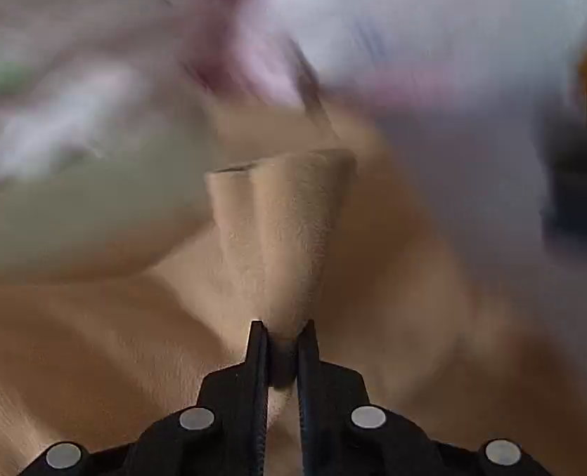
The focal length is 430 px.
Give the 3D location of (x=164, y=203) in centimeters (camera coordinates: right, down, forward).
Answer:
(-7.3, -1.9, 23.6)

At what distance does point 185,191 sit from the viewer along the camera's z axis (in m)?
0.244

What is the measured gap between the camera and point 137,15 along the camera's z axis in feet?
0.644

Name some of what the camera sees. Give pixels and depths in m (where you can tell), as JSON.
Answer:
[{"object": "lavender bed sheet", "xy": [553, 302], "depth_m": 0.274}, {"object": "tan long-sleeved shirt", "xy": [18, 372], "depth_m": 0.163}, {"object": "tan sleeve", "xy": [278, 226]}]

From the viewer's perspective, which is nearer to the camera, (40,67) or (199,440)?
(199,440)

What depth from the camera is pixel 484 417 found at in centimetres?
20.5

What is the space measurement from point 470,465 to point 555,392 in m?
0.210

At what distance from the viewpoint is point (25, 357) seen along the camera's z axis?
0.550ft

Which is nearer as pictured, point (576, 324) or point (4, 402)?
point (4, 402)

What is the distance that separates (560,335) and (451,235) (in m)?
0.110

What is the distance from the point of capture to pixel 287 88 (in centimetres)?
26.5

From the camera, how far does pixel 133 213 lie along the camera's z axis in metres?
0.229

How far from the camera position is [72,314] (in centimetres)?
18.6

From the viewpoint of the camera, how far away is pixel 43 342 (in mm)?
174

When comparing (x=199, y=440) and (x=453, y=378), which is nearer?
(x=199, y=440)

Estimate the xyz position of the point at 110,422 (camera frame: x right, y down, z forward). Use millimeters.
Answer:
(-78, 80, 161)

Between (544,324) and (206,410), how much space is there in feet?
0.864
